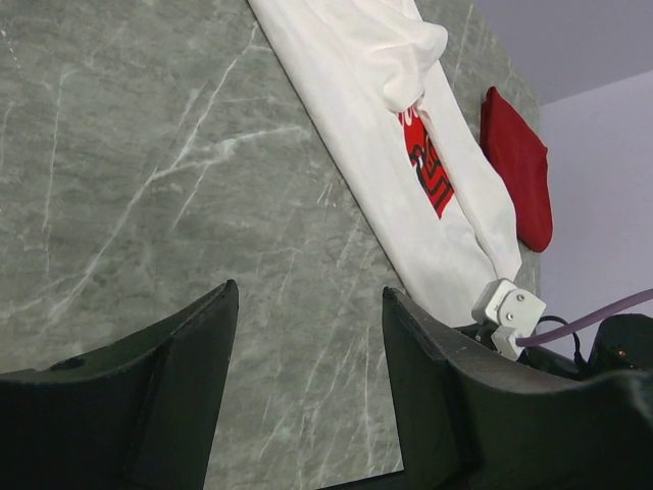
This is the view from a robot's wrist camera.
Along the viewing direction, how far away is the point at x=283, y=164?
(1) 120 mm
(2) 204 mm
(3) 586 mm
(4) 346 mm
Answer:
(4)
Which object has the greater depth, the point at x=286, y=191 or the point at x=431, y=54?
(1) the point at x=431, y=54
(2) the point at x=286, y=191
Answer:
(1)
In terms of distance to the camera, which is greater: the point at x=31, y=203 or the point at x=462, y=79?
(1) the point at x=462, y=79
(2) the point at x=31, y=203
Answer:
(1)
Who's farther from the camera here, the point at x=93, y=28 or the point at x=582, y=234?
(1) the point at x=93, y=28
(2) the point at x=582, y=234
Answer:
(2)
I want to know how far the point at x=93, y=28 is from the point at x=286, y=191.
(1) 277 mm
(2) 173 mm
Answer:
(2)
